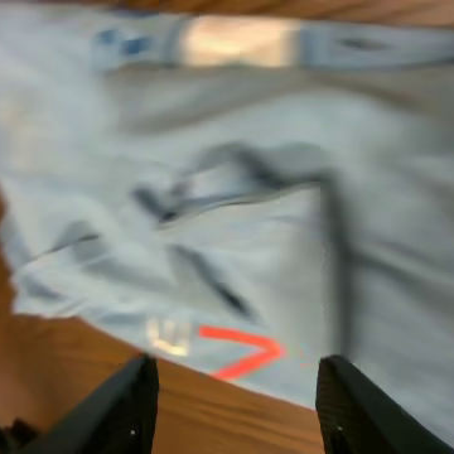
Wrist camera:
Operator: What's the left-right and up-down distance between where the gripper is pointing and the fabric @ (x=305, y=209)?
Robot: right by 2.7 cm; up by 0.9 cm
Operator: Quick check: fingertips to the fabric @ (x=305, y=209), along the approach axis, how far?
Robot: 8.0 cm
